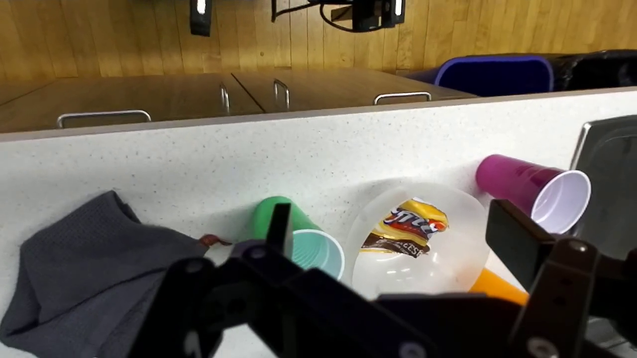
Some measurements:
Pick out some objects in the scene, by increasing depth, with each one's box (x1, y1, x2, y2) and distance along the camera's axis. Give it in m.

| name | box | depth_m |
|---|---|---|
| green plastic cup | [252, 196, 344, 279] | 0.379 |
| dark gray cloth | [0, 191, 207, 358] | 0.386 |
| yellow snack wrapper | [361, 198, 449, 258] | 0.483 |
| magenta plastic cup | [476, 155, 591, 234] | 0.492 |
| white plastic bowl | [343, 182, 490, 299] | 0.512 |
| metal sink | [571, 115, 637, 357] | 0.617 |
| blue bin | [407, 55, 554, 96] | 1.064 |
| black trash bag | [549, 50, 637, 91] | 1.120 |

